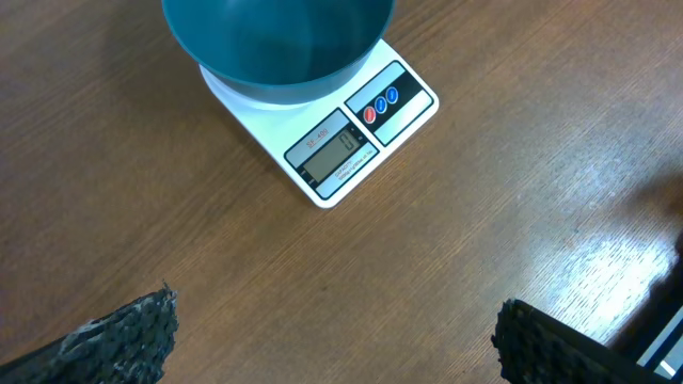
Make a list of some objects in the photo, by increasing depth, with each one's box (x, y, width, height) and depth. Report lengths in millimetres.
- teal bowl: [162, 0, 233, 103], 308 mm
- white digital kitchen scale: [201, 39, 238, 169], 309 mm

